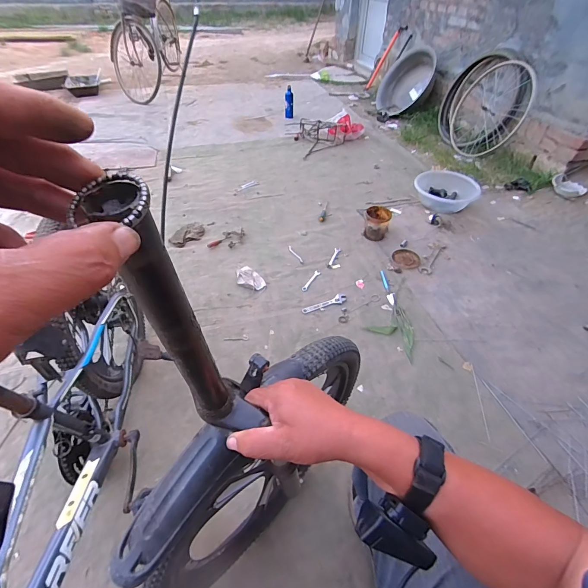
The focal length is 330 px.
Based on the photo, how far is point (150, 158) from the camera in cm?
220.4

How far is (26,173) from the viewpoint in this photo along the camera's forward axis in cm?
15.4

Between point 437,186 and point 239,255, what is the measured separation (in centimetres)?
128.4

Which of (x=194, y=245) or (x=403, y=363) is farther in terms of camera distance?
(x=194, y=245)

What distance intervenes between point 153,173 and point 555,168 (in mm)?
2455

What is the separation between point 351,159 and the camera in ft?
7.43

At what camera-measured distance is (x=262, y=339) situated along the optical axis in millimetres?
1202

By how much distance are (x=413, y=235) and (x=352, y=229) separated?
1.007 ft

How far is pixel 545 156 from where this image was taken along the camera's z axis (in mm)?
2216

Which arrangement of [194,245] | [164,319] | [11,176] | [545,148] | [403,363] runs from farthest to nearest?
[545,148] → [194,245] → [403,363] → [164,319] → [11,176]

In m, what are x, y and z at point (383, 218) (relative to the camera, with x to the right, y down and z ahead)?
(0.469, -0.398, 1.746)

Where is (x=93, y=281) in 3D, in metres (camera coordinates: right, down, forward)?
(-0.074, -0.005, 0.123)

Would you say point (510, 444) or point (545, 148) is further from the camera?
point (545, 148)

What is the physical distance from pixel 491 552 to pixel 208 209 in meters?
1.79

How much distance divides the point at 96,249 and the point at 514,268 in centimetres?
173.5

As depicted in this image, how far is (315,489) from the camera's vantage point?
2.808 feet

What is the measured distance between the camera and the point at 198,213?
5.848 feet

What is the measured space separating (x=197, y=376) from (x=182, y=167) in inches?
84.81

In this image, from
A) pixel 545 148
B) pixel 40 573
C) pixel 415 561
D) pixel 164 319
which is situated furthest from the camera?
pixel 545 148

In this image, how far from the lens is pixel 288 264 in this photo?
1.51 metres

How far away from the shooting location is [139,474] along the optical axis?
35.12 inches

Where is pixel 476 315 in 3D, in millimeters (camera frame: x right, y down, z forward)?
(709, 85, 1288)

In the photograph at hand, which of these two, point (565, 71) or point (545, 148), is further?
point (545, 148)
